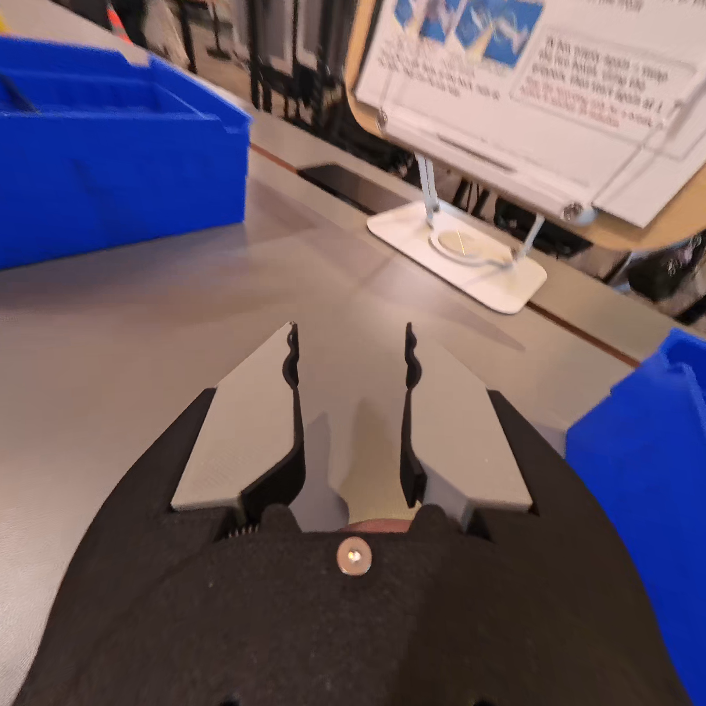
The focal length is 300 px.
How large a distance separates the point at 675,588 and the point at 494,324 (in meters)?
0.242

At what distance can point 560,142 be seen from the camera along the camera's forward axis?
0.226 metres

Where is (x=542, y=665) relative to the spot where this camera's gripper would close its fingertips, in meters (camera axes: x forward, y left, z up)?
(-0.113, -0.025, -0.056)

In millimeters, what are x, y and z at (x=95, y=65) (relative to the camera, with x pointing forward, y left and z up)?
(319, 278, 310)

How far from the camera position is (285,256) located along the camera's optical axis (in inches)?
12.56

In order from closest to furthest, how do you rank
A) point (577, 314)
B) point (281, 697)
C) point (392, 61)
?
point (281, 697) < point (392, 61) < point (577, 314)

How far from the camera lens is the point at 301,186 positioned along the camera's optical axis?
44.2 cm

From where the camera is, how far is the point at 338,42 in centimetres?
66.7

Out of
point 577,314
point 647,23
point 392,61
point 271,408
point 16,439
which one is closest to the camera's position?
point 271,408

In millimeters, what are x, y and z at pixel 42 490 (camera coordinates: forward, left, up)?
(147, 154, -68)

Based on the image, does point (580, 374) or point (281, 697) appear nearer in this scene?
point (281, 697)

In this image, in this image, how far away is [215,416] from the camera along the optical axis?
82 millimetres

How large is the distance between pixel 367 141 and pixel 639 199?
222.9cm

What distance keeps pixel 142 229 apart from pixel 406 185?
437 mm

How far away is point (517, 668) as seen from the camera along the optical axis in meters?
0.039

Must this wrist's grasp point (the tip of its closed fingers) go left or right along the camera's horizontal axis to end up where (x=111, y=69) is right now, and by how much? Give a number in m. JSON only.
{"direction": "left", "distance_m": 0.267}

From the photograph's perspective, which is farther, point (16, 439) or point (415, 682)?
point (16, 439)

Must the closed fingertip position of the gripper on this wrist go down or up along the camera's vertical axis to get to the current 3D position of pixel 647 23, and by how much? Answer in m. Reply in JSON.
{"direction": "up", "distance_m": 0.191}

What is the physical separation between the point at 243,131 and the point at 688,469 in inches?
14.87

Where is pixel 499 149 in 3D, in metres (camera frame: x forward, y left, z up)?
(0.247, -0.123, 0.170)

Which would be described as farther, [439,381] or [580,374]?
[580,374]

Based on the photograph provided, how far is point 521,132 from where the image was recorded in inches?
9.29

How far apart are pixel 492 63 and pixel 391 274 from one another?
0.612ft

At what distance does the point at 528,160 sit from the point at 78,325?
0.366m

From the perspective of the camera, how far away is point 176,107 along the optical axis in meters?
0.351

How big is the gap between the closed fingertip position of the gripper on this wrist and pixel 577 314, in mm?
351

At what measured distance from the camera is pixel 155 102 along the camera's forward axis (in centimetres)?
36.8
